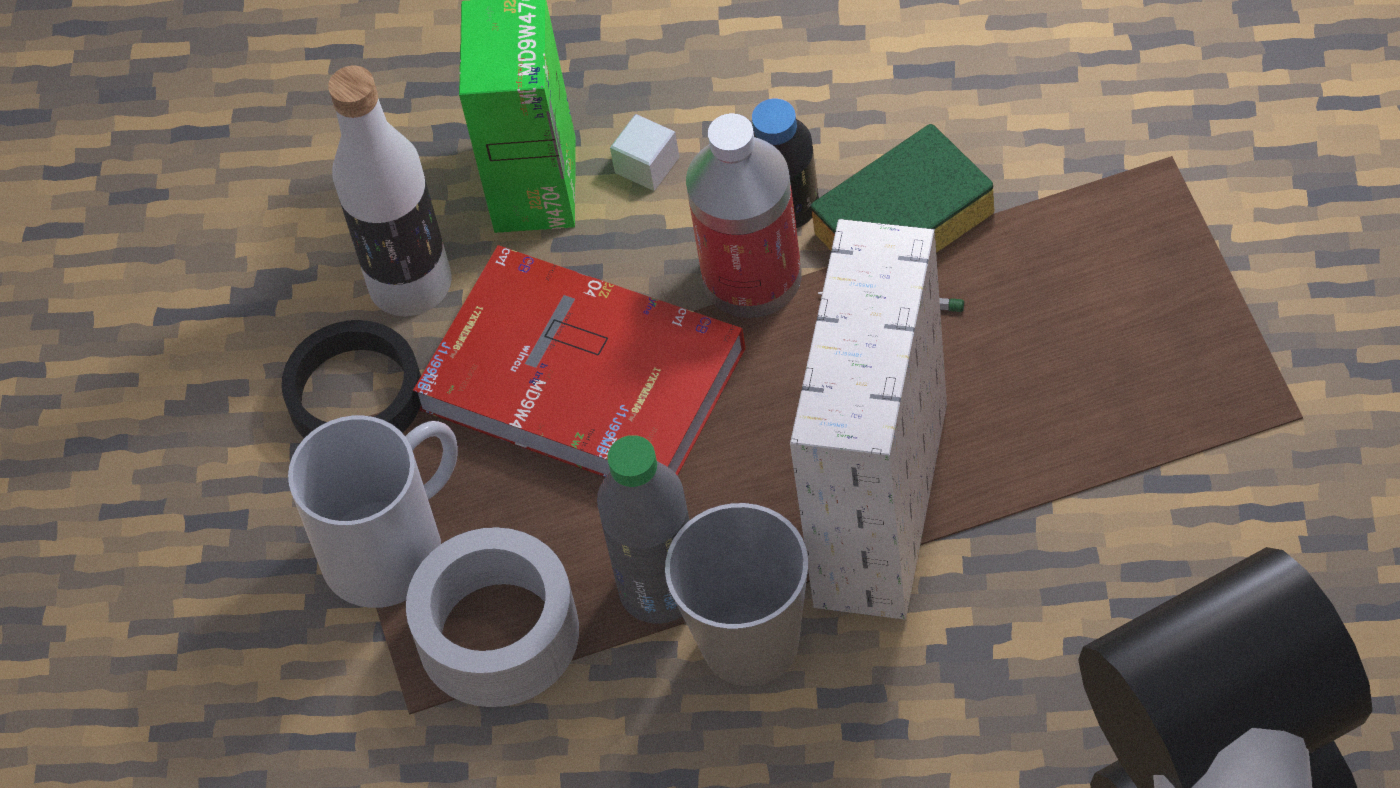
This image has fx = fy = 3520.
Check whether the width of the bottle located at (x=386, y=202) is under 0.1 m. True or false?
True.
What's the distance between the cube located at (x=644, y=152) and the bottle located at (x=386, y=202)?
0.2 m.
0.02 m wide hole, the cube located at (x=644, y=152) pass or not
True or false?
False.
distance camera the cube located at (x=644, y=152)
2.5 m.
